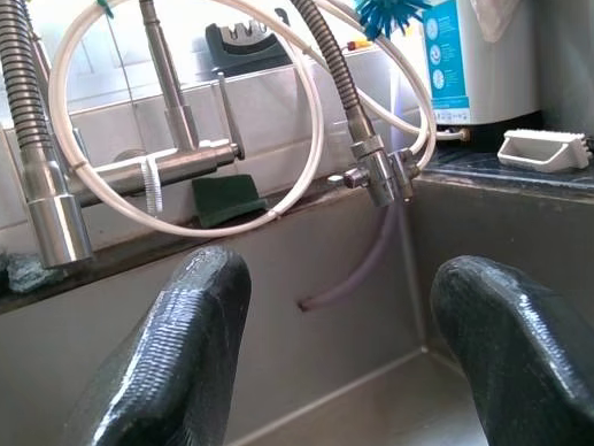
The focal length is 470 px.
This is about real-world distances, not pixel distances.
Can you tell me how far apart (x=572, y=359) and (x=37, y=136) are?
0.240 m

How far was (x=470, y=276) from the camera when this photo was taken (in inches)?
3.48

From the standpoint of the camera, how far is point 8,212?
0.420 m

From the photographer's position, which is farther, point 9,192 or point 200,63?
point 200,63

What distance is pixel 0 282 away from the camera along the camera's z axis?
0.381 meters

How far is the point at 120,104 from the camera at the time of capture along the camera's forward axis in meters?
0.447

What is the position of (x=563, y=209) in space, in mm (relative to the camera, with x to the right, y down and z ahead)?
(191, -9, 317)

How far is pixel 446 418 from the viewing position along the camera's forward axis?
448 mm

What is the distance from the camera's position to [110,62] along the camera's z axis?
46.1 cm

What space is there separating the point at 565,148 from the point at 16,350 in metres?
0.462

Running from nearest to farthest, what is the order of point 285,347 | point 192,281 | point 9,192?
point 192,281
point 9,192
point 285,347

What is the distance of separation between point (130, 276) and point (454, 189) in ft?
0.985

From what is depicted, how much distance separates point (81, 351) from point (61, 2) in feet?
1.010

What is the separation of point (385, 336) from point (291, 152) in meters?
0.240

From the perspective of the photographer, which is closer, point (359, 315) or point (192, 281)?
point (192, 281)

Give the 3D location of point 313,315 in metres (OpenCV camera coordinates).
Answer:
(0.018, 0.099, 0.484)

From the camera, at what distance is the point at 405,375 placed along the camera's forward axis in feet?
1.717

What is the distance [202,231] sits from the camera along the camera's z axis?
40.3cm

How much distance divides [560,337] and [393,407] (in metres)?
0.460

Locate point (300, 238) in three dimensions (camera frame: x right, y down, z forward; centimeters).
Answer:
(0.4, 1.6, 46.3)

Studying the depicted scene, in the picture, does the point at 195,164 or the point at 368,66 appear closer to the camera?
the point at 195,164

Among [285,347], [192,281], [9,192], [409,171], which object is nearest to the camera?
[192,281]

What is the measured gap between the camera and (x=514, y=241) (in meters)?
0.365
